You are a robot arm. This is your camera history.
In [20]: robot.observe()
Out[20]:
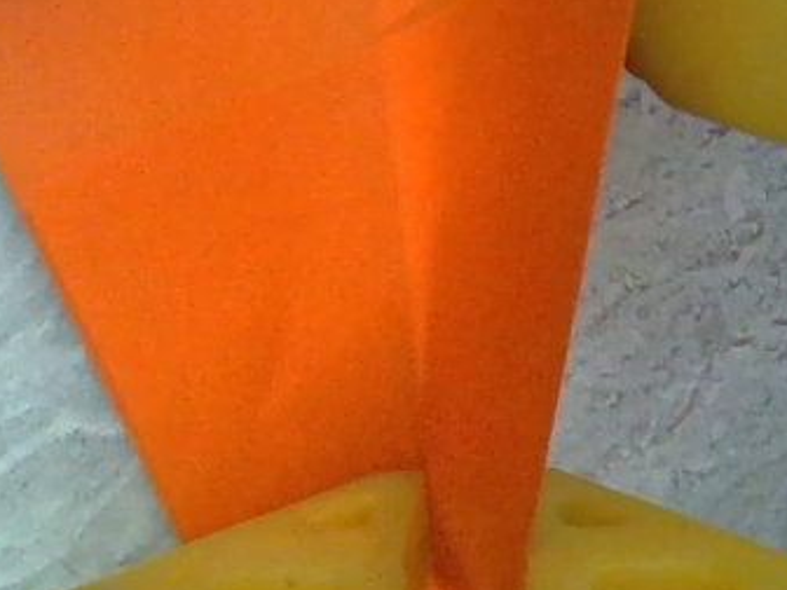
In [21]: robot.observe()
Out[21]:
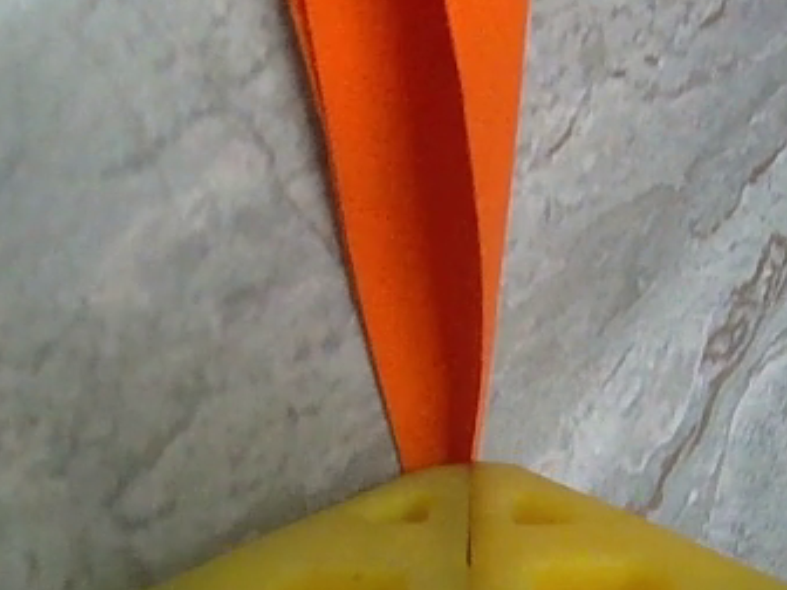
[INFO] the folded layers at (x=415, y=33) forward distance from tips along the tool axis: 0.4 in.
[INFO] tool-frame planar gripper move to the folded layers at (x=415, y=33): 0.2 in to the left / 1.9 in up.
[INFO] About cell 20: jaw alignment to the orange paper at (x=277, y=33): 0.7 in to the left / 1.8 in up.
